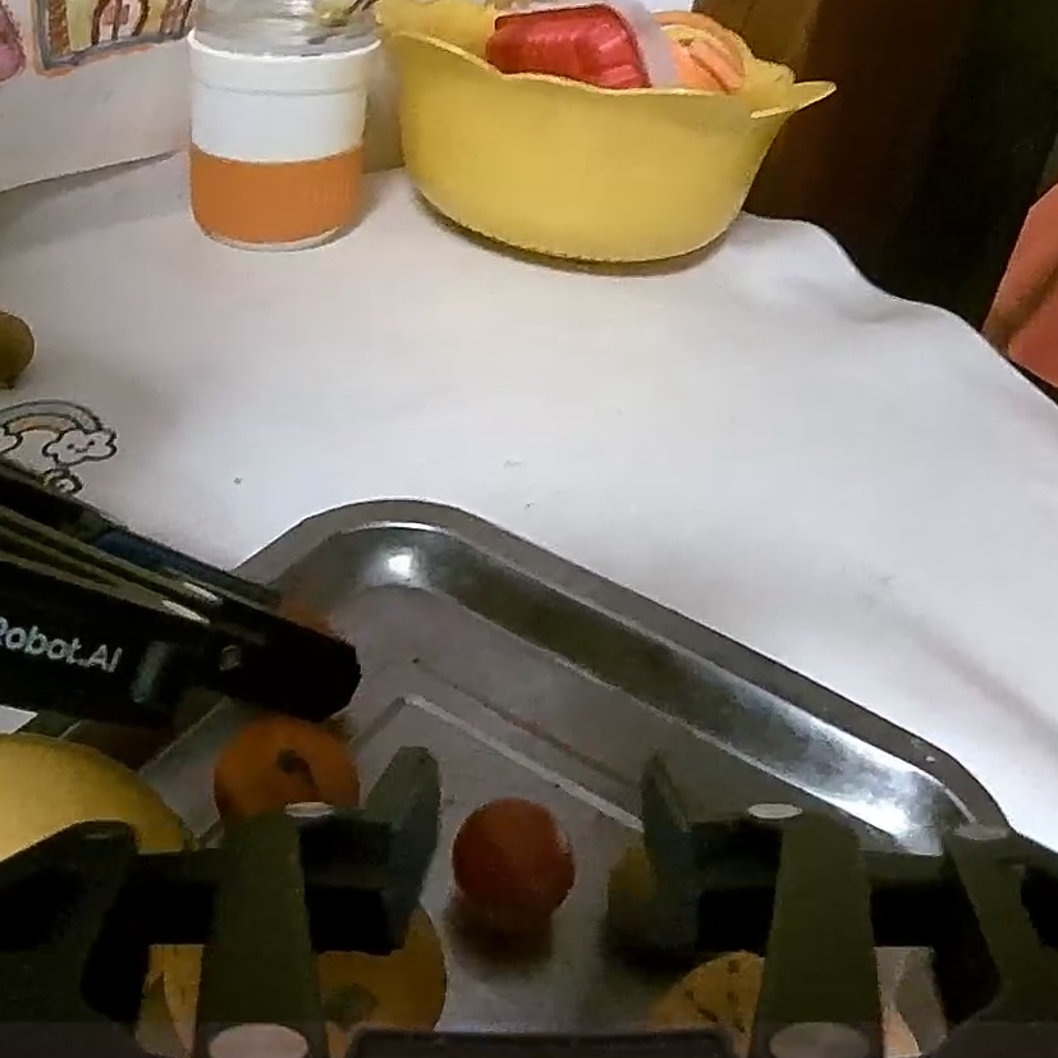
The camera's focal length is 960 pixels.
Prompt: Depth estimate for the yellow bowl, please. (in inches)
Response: 14.6

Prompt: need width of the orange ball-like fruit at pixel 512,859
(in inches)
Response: 0.9

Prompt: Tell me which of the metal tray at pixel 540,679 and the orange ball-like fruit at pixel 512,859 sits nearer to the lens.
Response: orange ball-like fruit

